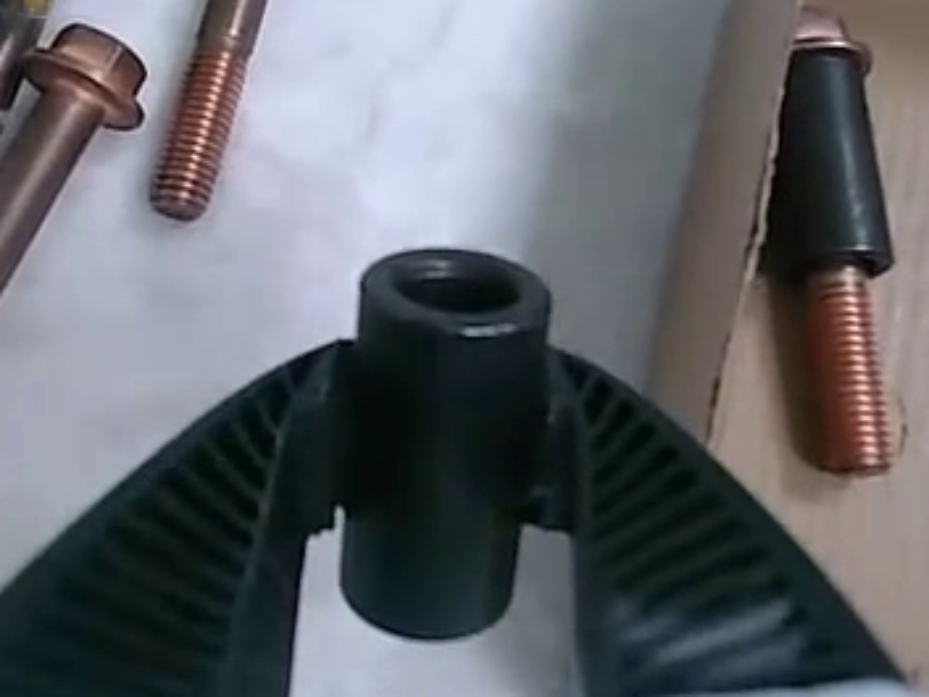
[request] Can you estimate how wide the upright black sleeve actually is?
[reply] 2.0 cm.
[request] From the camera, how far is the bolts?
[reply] 20.2 cm.
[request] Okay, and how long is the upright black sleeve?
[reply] 4.2 cm.
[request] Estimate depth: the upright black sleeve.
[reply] 11.8 cm.
